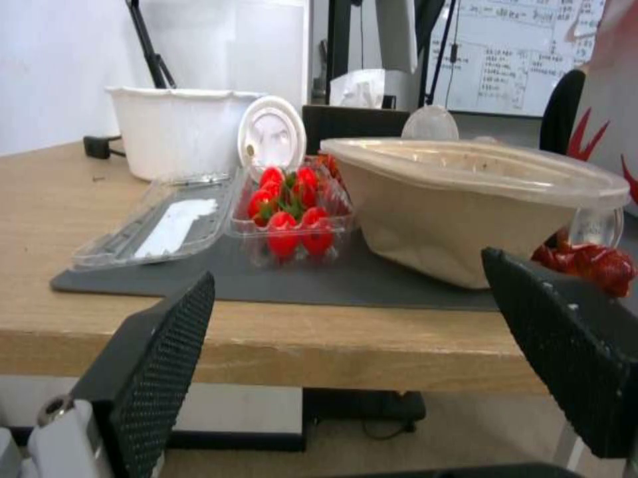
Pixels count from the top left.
Depth reading at the point at (187, 434) in meters? Return JSON.
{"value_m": 1.00}
How far is it from the point at (187, 434) over to the point at (220, 405) in meters? Return JSON.
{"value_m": 0.14}
From the camera, how far is the point at (167, 63) in meters? Return JSON.
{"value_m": 0.73}
Work out how far the point at (220, 405) is from the camera's viewpoint. I need it in meters. Return JSON.
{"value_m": 0.98}
Distance, the point at (157, 232) to the point at (413, 133) in meters? Return JSON.
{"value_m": 0.36}
